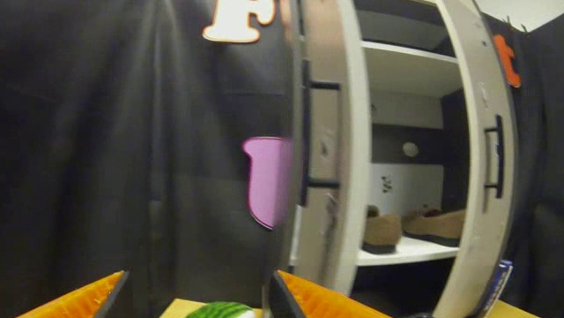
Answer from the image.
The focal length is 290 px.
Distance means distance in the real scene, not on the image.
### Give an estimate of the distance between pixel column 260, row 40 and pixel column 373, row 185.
57.8 cm

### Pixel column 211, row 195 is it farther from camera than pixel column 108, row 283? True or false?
True

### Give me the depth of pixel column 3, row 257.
22.7 cm

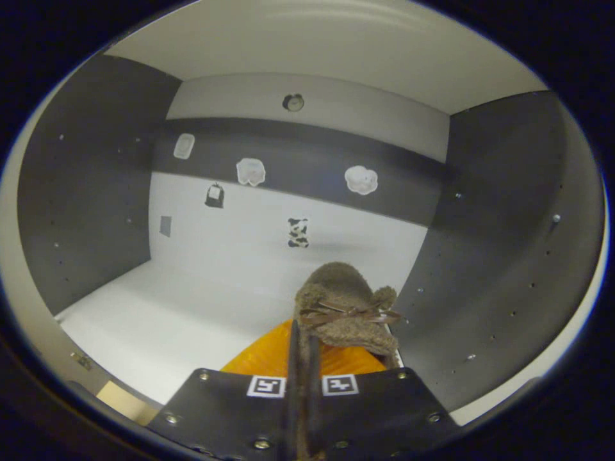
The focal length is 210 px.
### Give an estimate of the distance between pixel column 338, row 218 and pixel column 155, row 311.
33.0 cm

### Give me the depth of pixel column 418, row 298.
26.0 cm

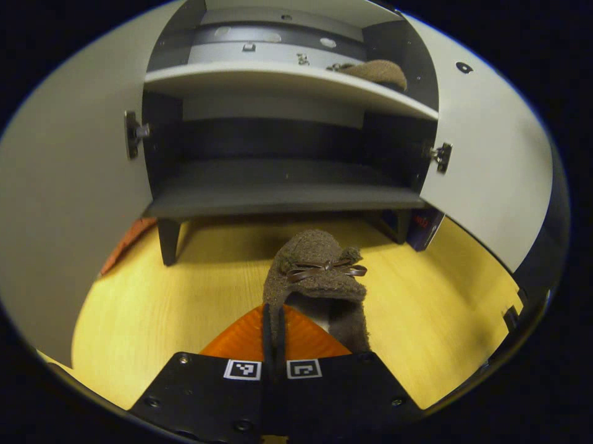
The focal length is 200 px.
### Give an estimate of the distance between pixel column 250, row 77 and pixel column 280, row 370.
31.6 cm

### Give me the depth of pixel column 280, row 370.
6.3 cm

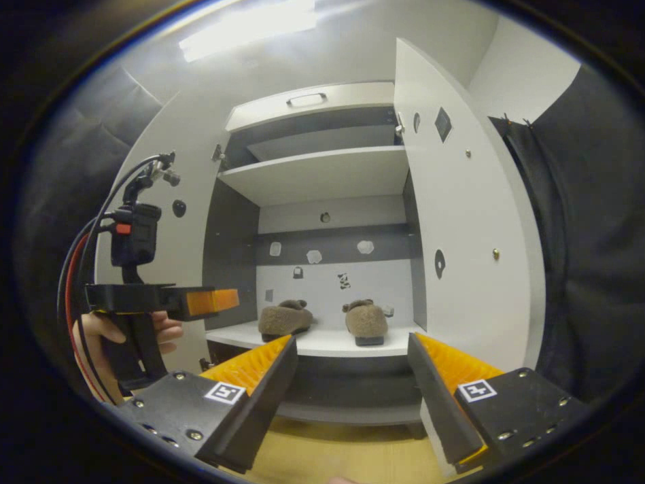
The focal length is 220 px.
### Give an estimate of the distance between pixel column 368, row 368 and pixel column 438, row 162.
61.1 cm

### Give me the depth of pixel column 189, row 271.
40.9 cm

